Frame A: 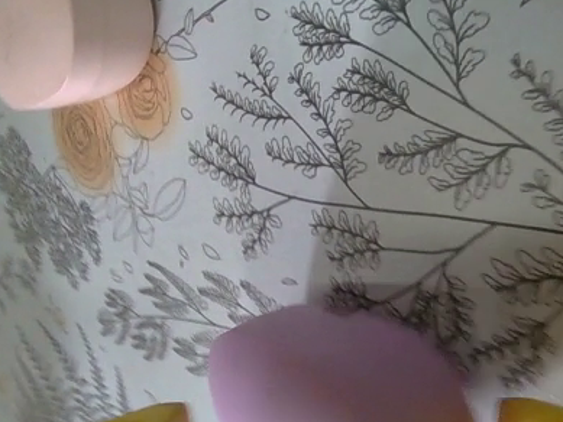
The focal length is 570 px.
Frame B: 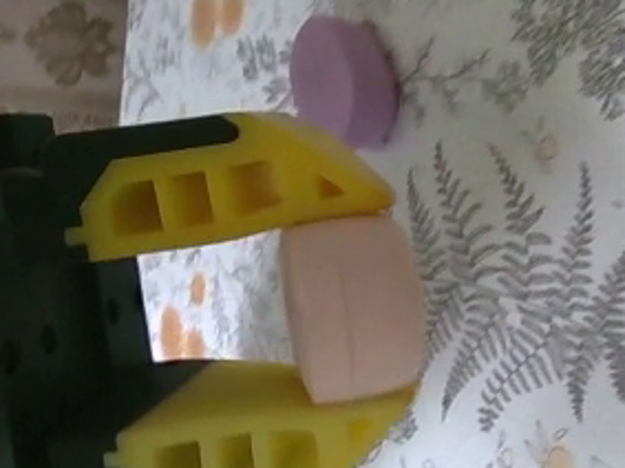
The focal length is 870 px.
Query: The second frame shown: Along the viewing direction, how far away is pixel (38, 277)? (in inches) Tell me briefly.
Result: Around 7.5 inches.
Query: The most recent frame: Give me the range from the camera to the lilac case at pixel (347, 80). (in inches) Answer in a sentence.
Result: I'd estimate 13.1 inches.
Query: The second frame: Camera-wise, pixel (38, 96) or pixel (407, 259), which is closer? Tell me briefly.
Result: Looks like pixel (407, 259).
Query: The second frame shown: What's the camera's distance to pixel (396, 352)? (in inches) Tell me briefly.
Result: About 6.7 inches from the camera.
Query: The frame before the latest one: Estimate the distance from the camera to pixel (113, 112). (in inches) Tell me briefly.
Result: About 6.8 inches from the camera.
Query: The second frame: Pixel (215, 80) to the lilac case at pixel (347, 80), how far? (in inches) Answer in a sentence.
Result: I'd say 7.4 inches.
